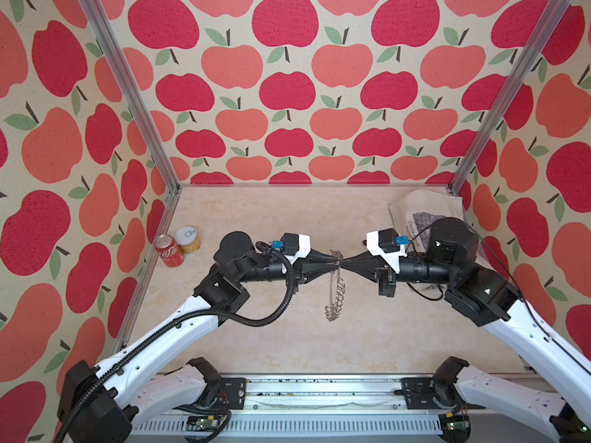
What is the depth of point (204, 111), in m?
1.040
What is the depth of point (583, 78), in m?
0.704
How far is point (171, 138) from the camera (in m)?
1.113
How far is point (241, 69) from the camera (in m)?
0.931
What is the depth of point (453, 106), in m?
1.011
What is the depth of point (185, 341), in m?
0.488
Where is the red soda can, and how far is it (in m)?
(171, 252), 0.931 m
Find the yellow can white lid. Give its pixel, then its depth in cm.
(187, 237), 101.2 cm
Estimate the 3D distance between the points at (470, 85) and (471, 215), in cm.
49.0
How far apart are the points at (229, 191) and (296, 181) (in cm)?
29.0
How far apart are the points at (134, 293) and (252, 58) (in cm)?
85.8
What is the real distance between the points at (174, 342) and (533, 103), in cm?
109.7
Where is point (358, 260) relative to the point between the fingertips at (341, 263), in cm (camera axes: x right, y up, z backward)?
3.1, 0.9, 2.0
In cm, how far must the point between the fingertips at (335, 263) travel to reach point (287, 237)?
10.9
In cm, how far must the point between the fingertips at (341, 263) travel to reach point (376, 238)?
12.1
